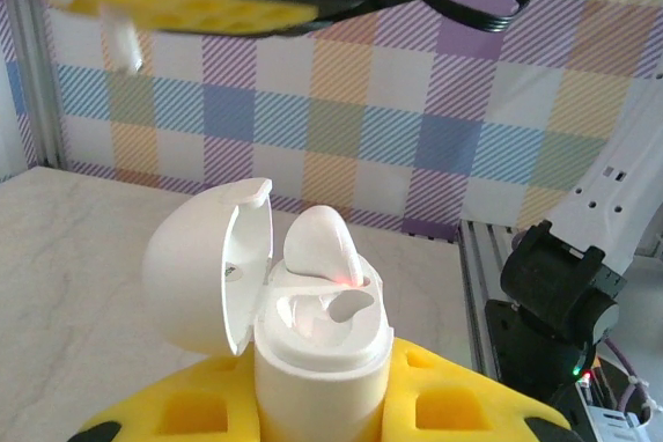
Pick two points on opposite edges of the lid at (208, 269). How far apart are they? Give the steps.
True size: about 2.7 cm
Opposite edges: (208, 191), (208, 353)
Size in pixels = 353 - 191 = 162 px
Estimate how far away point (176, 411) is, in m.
0.066
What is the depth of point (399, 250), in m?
0.637
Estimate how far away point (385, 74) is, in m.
0.669
